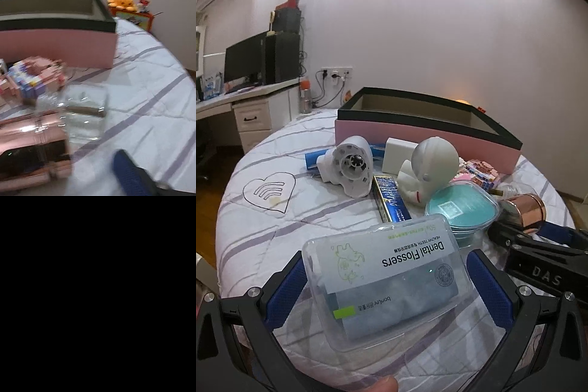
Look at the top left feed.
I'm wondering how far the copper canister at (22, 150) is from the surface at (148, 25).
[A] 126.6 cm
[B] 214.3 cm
[A] 126.6 cm
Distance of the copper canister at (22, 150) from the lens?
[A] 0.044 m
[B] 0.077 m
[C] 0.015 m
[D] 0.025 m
[B] 0.077 m
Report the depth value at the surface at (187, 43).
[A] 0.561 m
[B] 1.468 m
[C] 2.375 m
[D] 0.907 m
[B] 1.468 m
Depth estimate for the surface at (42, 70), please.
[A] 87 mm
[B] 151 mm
[B] 151 mm
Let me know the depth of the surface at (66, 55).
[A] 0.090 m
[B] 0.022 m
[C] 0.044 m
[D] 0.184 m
[D] 0.184 m
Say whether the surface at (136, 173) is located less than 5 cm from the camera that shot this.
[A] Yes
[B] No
[B] No
